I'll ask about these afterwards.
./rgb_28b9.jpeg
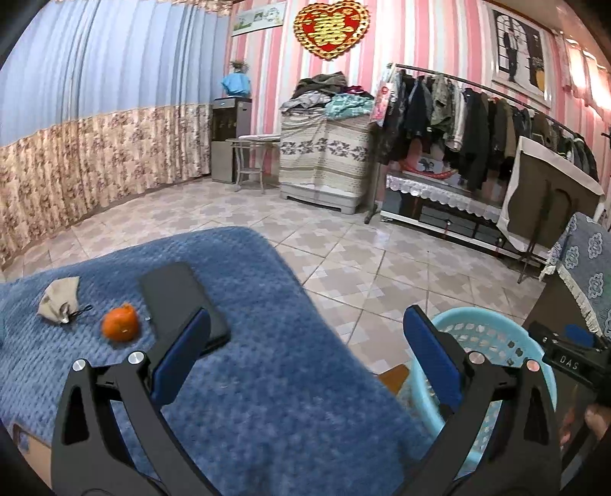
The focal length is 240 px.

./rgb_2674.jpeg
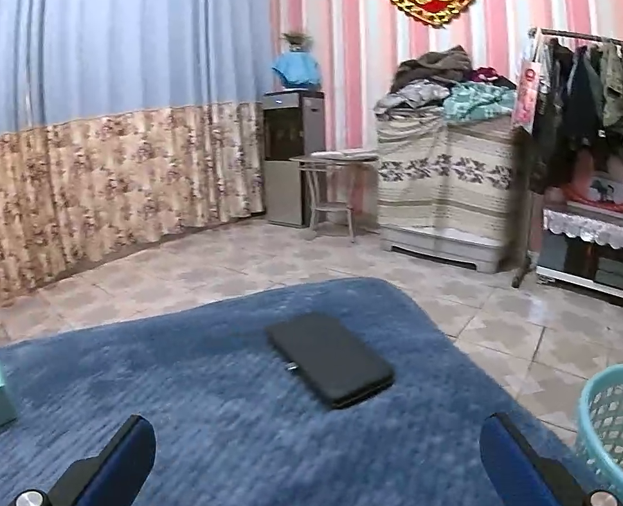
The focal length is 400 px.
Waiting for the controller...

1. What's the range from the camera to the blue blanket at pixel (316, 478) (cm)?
The distance between the lens and the blue blanket at pixel (316, 478) is 26.6 centimeters.
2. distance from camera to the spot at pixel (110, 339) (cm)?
As far as I can tell, the spot at pixel (110, 339) is 44.8 centimeters from the camera.
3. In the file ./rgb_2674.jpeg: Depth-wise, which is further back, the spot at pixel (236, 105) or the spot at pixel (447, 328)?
Between the spot at pixel (236, 105) and the spot at pixel (447, 328), the one lying at greater depth is the spot at pixel (236, 105).
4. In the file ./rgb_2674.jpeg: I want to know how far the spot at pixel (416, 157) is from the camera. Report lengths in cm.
The spot at pixel (416, 157) sits 207.7 centimeters from the camera.
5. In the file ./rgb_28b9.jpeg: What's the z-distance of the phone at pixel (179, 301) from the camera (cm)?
The estimated depth of the phone at pixel (179, 301) from the camera is 24.3 centimeters.
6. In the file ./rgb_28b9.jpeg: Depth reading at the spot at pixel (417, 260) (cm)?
The spot at pixel (417, 260) appears at a camera distance of 140.6 centimeters.
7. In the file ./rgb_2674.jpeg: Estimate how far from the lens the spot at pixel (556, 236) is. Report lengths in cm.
The distance from the camera to the spot at pixel (556, 236) is 179.9 centimeters.
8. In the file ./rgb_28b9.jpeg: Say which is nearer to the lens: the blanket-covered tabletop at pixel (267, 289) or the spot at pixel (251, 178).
Checking the blanket-covered tabletop at pixel (267, 289) against the spot at pixel (251, 178), the one with less depth is the blanket-covered tabletop at pixel (267, 289).
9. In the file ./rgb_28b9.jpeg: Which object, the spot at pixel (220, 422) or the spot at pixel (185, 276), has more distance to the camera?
When the spot at pixel (220, 422) and the spot at pixel (185, 276) are compared by camera distance, the farther is the spot at pixel (185, 276).
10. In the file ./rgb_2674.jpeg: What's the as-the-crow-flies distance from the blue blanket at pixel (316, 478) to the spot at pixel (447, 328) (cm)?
The estimated distance from the spot at pixel (447, 328) to the blue blanket at pixel (316, 478) is 131.4 centimeters.
